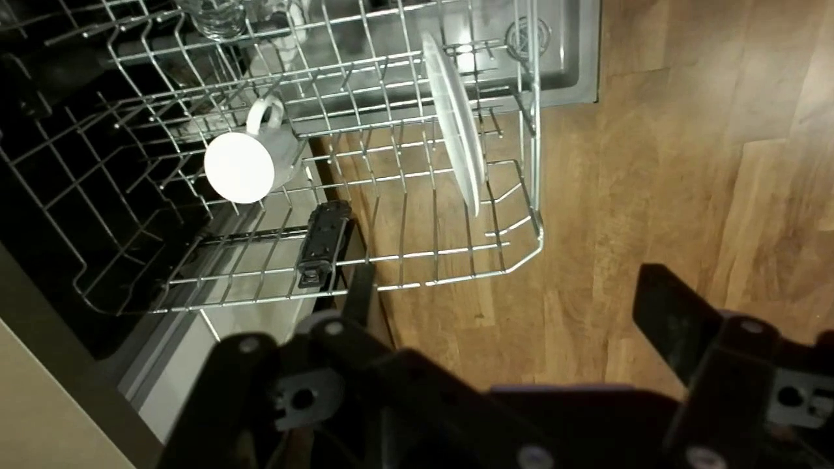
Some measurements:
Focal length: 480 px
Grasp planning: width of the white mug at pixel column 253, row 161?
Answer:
approx. 7.4 centimetres
